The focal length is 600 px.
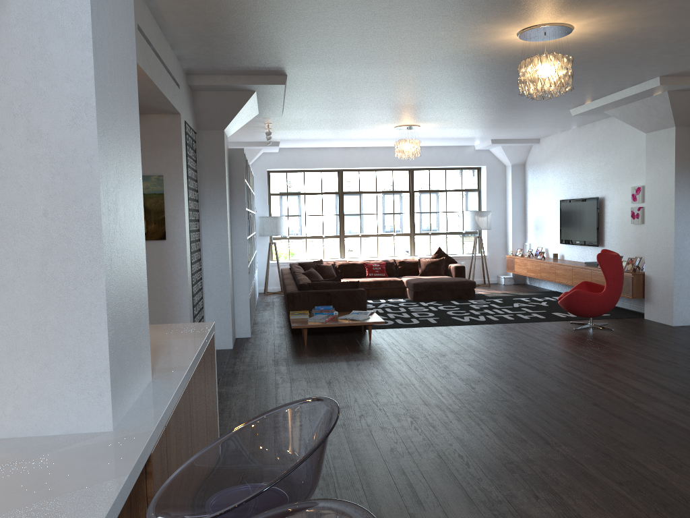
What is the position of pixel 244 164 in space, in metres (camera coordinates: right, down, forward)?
(-1.27, -1.19, 7.55)

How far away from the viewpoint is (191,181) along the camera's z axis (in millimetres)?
6101

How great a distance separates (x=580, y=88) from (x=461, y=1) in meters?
3.64

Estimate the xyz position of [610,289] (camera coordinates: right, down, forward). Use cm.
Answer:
(331, 37, 743)

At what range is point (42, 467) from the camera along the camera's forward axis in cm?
156

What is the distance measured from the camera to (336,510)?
1.03 meters

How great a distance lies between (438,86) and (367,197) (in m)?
6.14

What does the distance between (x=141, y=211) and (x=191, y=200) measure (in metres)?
3.79

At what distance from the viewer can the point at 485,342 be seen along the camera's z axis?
703 centimetres

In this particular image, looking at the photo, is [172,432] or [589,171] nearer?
[172,432]

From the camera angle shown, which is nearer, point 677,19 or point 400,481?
point 400,481

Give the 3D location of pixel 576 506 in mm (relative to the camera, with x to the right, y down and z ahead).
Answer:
(1178, 1257, 3042)

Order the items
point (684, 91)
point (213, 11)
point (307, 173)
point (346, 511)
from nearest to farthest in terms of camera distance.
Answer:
point (346, 511), point (213, 11), point (684, 91), point (307, 173)

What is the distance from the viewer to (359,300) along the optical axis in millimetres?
7897

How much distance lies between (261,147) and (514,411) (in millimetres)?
8206

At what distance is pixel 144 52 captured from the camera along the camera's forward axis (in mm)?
3989

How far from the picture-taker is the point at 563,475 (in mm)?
3406

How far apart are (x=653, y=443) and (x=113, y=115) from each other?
371 cm

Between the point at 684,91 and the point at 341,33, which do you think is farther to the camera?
the point at 684,91

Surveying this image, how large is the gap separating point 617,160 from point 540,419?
6345 millimetres

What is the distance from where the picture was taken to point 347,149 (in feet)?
41.1

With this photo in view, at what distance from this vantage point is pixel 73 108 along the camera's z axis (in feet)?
5.76

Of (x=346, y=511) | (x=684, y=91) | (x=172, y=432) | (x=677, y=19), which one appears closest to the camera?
(x=346, y=511)
